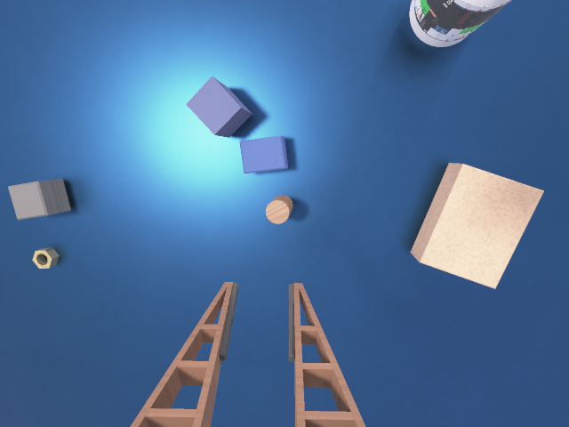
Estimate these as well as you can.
**Question:** What is the depth value of the cube at 39,198?
**Answer:** 30.7 centimetres

**Question:** What is the depth value of the cylinder at 279,209?
**Answer:** 28.0 centimetres

**Question:** What is the depth value of the block at 263,154?
**Answer:** 28.6 centimetres

